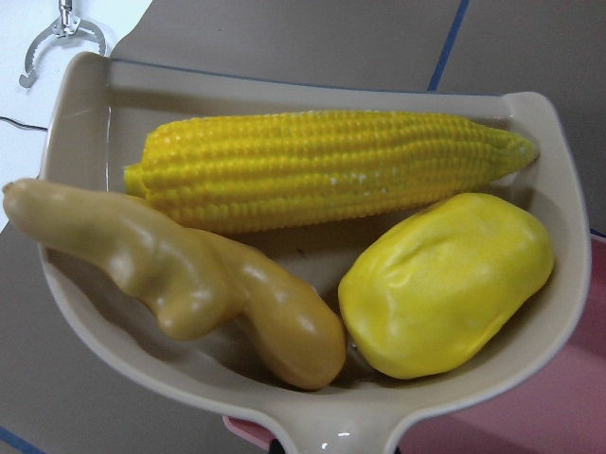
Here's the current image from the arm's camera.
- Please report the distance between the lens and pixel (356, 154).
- 176 millimetres.
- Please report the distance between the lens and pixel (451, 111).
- 229 millimetres.
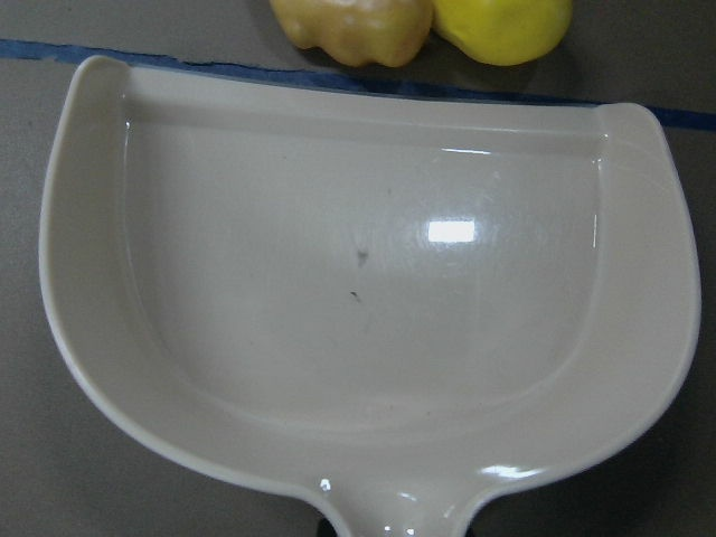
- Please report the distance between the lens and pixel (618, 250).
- 226 millimetres.
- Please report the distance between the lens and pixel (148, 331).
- 197 millimetres.
